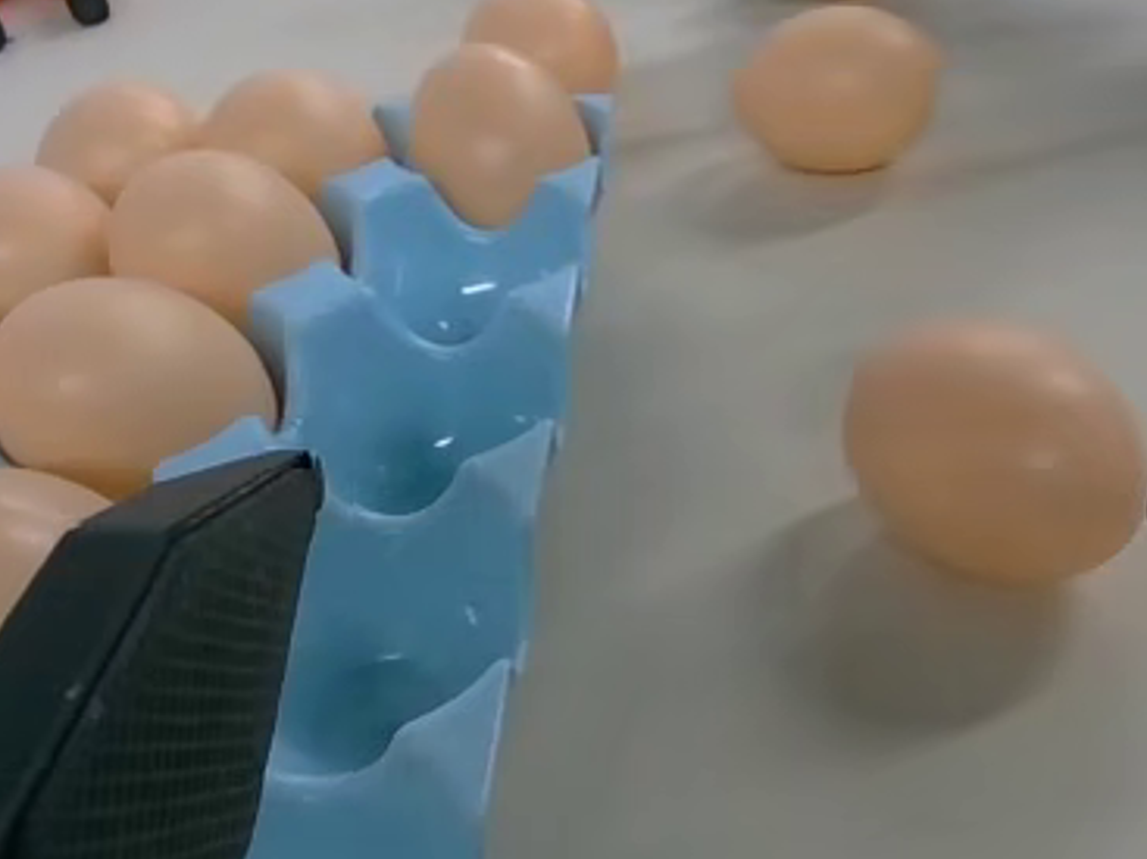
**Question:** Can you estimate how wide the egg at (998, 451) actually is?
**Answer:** The physical width of the egg at (998, 451) comes out to 4.0 cm.

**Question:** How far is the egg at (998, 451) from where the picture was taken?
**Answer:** The egg at (998, 451) sits 16.1 cm from the camera.

